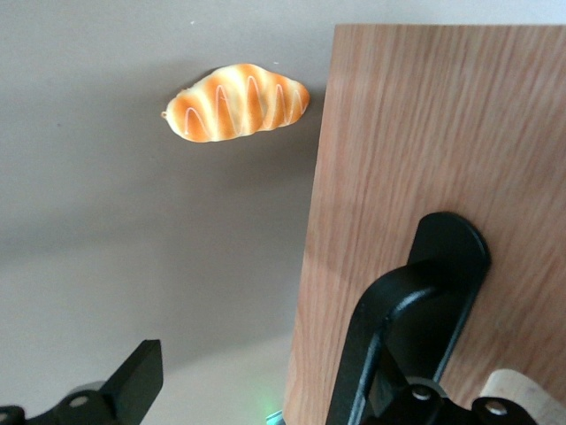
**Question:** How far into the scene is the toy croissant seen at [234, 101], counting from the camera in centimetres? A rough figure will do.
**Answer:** 29

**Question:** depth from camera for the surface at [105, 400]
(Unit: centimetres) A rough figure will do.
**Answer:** 11

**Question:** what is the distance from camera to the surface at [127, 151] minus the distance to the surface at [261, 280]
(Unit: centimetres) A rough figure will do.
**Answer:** -14

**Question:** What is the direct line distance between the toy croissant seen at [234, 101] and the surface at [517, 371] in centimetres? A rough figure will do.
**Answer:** 26

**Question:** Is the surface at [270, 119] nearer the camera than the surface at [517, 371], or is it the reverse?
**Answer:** surface at [517, 371]

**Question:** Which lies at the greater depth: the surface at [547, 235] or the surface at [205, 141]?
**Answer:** surface at [205, 141]

